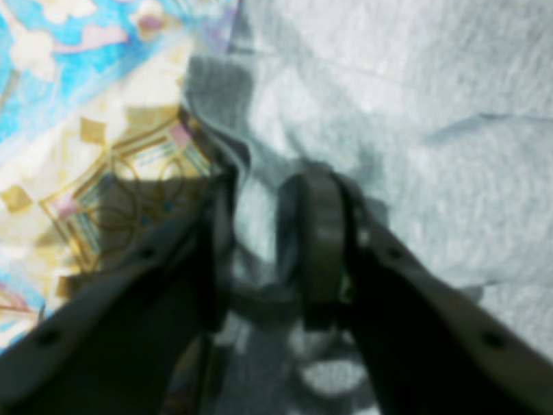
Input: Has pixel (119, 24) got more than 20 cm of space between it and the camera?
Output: no
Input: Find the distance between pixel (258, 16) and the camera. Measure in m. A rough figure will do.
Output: Looks like 0.11 m.
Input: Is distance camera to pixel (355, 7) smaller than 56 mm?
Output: no
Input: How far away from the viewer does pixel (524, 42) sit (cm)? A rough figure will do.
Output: The camera is 11 cm from pixel (524, 42).
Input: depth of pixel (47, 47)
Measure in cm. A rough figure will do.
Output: The depth is 11 cm.
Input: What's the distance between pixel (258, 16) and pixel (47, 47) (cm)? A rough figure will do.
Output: Roughly 6 cm.
